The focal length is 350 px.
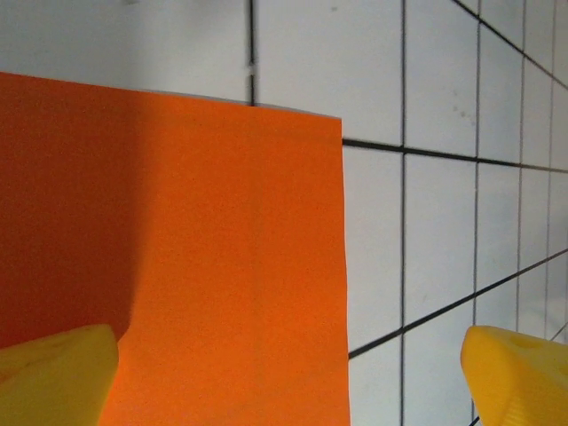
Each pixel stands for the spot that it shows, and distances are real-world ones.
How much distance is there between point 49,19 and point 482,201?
275 millimetres

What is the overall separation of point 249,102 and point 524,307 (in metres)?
0.357

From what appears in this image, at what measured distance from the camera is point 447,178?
0.224 m

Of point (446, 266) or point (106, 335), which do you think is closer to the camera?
point (106, 335)

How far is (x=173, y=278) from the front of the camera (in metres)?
0.108

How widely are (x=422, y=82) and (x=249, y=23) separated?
0.119m

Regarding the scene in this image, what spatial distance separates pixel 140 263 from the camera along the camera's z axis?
10.1 centimetres

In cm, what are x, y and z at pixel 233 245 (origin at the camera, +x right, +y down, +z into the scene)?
(-1.7, 1.0, 12.2)

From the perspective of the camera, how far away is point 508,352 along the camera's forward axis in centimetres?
7.6

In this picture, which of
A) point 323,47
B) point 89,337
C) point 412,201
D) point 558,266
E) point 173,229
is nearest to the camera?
point 89,337

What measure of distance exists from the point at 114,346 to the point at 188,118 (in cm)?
6.9

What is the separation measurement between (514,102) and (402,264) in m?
0.214

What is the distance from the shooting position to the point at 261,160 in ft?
0.420

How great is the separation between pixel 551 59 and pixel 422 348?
356 mm

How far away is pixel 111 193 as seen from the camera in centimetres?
9.6

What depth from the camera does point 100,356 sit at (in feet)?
0.285

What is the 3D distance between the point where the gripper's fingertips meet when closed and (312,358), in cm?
6.2

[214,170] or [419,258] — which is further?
[419,258]

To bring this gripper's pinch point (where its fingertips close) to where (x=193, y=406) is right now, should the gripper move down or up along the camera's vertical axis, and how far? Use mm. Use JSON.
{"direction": "down", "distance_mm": 29}

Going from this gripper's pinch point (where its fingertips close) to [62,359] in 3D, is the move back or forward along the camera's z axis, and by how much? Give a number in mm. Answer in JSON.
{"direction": "back", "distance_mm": 21}

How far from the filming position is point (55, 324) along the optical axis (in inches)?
3.47

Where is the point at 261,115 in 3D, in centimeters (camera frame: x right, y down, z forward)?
(-0.8, -3.6, 12.7)

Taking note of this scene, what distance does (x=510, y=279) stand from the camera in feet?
1.019

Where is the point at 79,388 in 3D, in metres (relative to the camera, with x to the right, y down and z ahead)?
(-0.046, 0.039, 0.079)

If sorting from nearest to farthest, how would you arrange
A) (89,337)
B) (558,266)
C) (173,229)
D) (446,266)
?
(89,337) → (173,229) → (446,266) → (558,266)

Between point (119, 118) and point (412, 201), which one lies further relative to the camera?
point (412, 201)

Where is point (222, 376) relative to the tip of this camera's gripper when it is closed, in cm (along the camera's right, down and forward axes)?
(-2.2, 2.2, 2.7)
